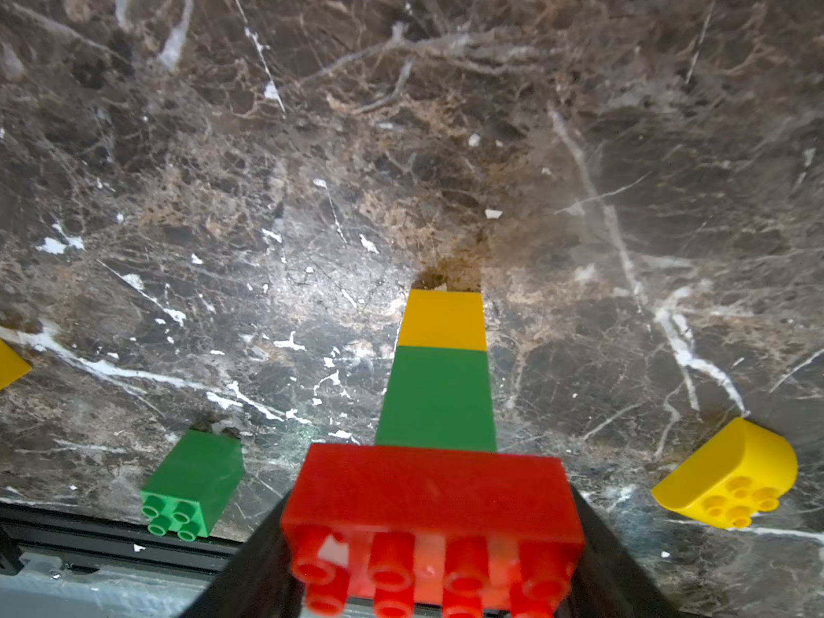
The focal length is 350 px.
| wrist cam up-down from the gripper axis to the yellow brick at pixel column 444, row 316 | 2 centimetres up |
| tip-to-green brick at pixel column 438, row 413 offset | 0 centimetres to the right, 2 centimetres up, 1 centimetre forward |
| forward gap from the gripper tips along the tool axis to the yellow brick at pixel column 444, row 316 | 6 centimetres |
